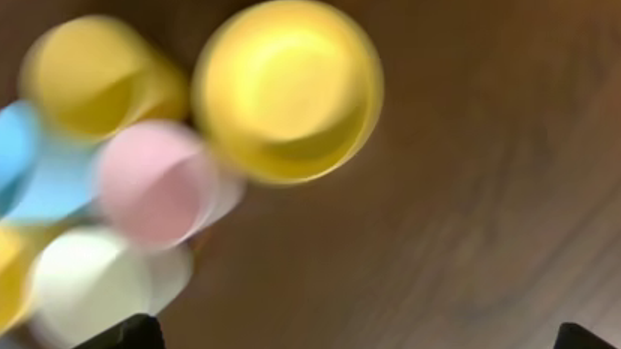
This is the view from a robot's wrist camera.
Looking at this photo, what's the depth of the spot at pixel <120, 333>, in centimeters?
9.0 cm
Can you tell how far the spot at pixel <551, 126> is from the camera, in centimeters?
32.6 cm
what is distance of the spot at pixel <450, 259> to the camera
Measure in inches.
13.4 in
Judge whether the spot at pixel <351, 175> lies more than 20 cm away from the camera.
yes
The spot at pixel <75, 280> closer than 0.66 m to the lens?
yes
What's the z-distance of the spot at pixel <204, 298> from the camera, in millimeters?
382 mm
